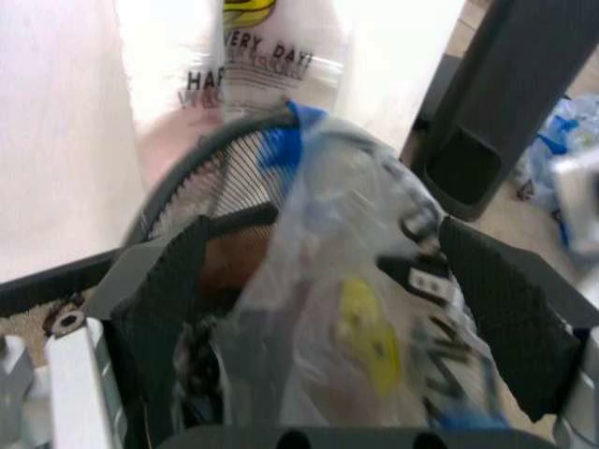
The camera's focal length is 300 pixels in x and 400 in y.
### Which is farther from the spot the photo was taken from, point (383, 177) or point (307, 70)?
point (307, 70)

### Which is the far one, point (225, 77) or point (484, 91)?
point (484, 91)

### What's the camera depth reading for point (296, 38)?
about 0.380 meters

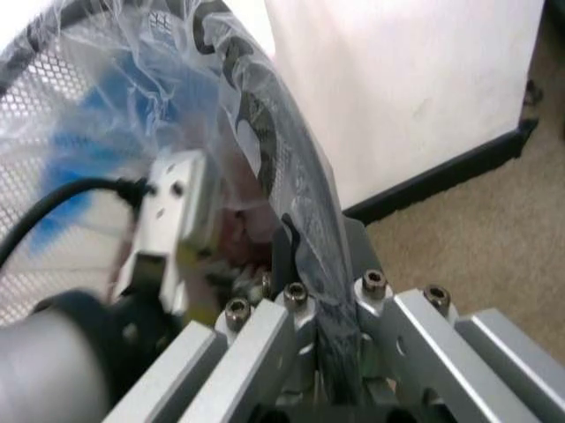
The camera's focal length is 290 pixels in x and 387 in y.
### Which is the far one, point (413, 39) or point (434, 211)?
point (434, 211)

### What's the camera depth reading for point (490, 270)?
about 0.452 meters

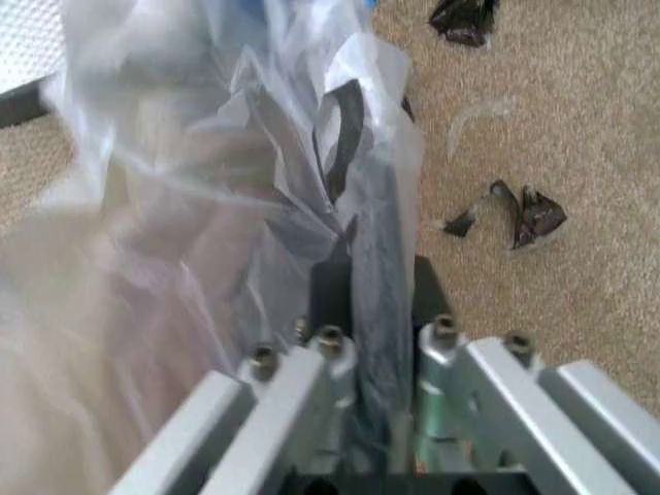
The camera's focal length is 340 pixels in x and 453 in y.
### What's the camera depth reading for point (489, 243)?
about 0.313 meters

